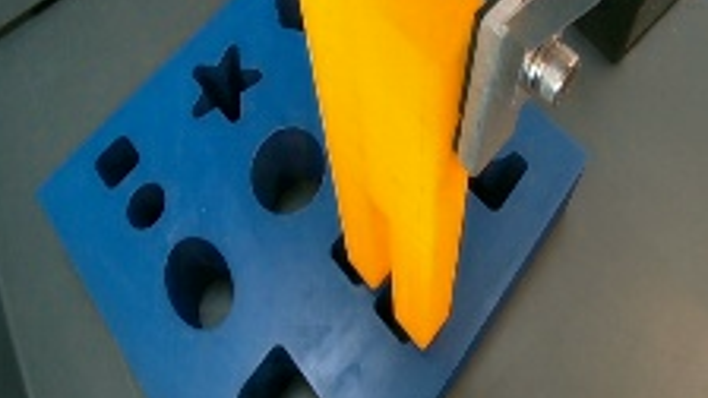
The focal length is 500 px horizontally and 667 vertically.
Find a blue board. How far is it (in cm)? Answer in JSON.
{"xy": [210, 191], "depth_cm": 28.2}
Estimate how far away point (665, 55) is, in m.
0.35
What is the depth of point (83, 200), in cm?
28.5
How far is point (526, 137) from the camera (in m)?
0.28
